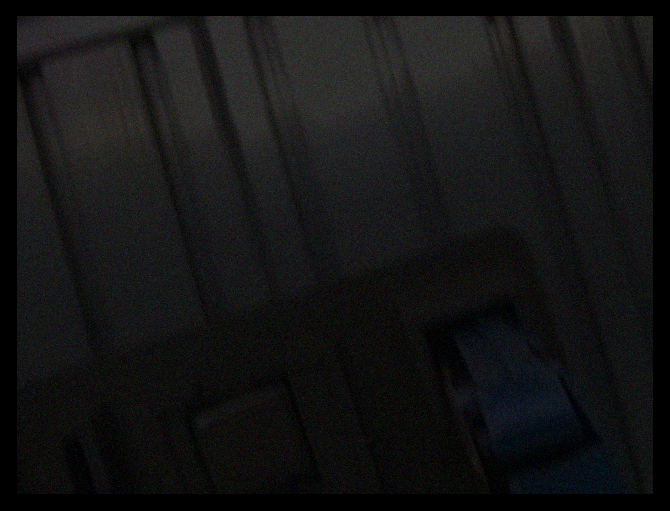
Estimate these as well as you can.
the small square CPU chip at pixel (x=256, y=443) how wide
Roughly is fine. 0.03 m
